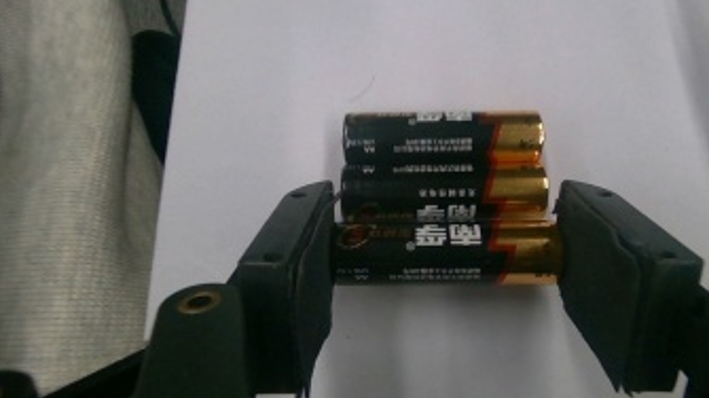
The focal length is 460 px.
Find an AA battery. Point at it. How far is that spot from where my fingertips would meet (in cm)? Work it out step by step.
Where the fingertips would meet: pixel (442, 213), depth: about 11.2 cm
AA battery: pixel (434, 191), depth: about 10.8 cm
Forward = object depth - fingertip depth = 10.8 - 11.2 = -0.4 cm
Right of the fingertips: about -0.2 cm
Down from the fingertips: about -0.5 cm
Total distance = sqrt(forward^2 + right^2 + down^2) = sqrt((-0.4)^2 + (-0.2)^2 + (-0.5)^2) = 0.7 cm
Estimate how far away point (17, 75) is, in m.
0.168
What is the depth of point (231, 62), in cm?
13.5
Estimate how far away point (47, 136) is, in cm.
15.1
